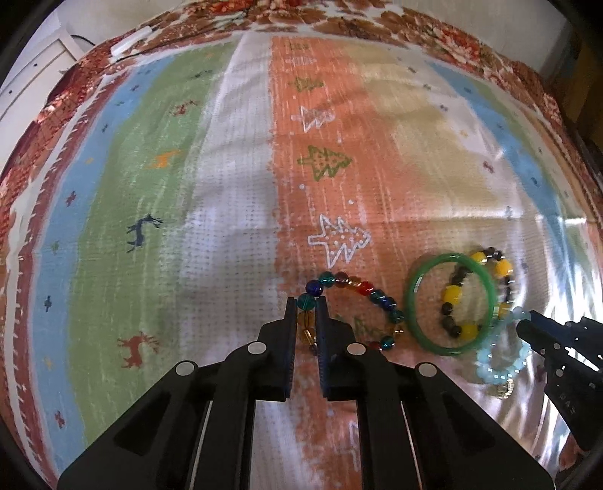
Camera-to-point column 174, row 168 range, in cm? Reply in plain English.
It's about 16.4 cm away.
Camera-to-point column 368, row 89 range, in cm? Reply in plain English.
It's about 22.6 cm away.
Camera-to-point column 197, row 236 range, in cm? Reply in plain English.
It's about 14.2 cm away.
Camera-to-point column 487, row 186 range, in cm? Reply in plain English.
It's about 17.9 cm away.
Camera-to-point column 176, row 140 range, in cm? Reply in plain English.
It's about 17.7 cm away.
